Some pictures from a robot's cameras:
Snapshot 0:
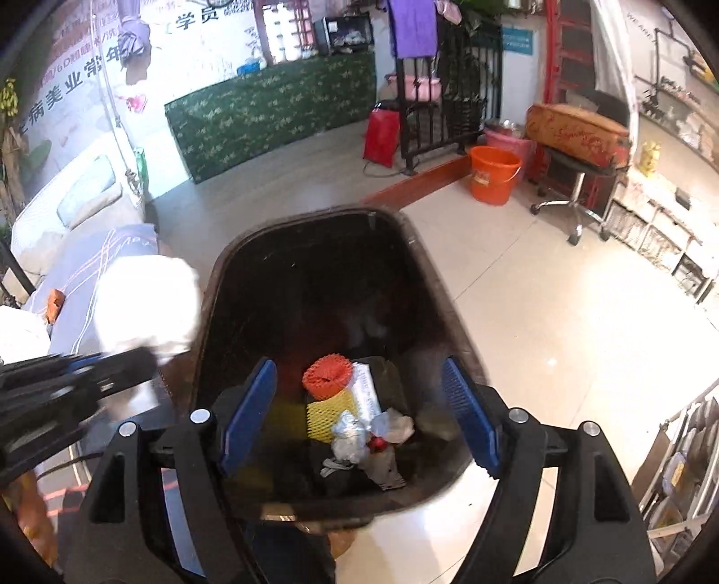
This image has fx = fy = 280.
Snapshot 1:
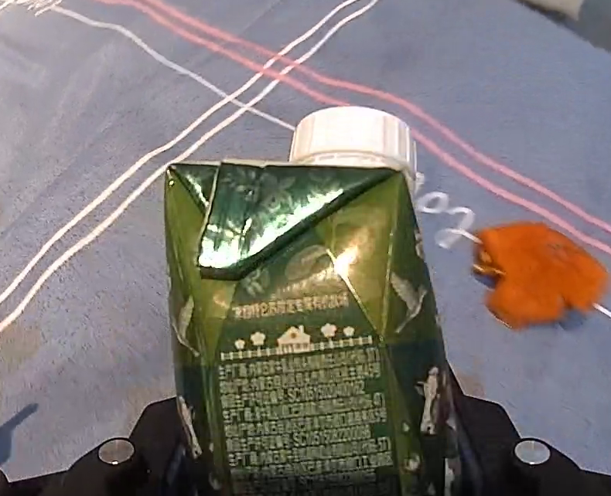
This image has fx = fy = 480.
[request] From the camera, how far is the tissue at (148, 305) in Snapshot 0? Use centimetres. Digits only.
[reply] 11.2
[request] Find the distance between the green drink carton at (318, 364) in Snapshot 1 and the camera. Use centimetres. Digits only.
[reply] 7.7
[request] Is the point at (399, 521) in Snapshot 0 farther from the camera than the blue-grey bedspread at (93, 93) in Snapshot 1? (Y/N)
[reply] Y
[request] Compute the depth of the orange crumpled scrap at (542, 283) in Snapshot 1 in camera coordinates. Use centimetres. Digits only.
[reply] 21.1
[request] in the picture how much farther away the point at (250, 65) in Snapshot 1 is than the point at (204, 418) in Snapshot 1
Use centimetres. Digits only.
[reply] 22.6
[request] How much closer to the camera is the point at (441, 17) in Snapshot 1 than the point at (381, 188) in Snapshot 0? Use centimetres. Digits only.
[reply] 92.0
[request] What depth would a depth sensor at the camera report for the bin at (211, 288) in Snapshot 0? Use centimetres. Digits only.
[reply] 23.3
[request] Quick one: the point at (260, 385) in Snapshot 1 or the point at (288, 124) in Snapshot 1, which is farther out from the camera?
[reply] point at (288, 124) in Snapshot 1
